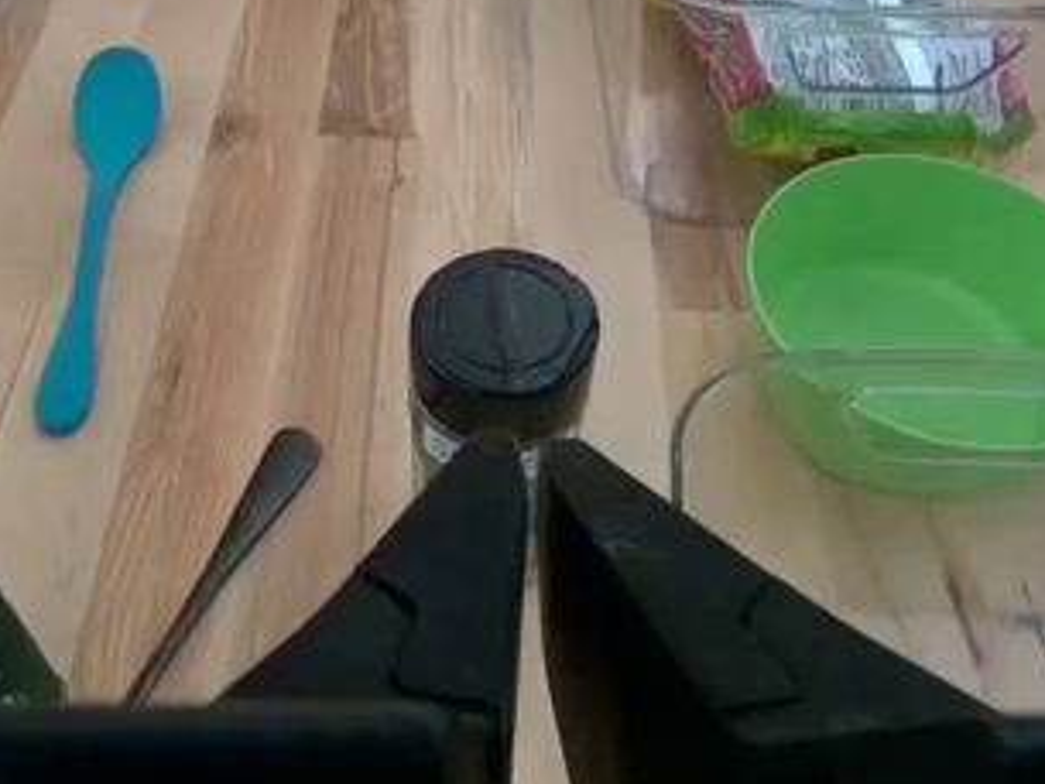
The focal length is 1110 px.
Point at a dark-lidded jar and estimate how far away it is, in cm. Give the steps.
Location: (508, 326)
Opposite edges: (412, 369), (591, 369)
Size in pixels = 591 - 412 = 179 px
Real size ≈ 4.0 cm
Distance from the camera = focal length * real size / size in pixels = 1110 * 4.0 / 179 = 24.8 cm
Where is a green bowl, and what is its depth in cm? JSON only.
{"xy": [913, 255], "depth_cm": 39.6}
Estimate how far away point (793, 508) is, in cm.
34.6
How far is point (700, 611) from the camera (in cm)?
6.8
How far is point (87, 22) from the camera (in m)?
0.505
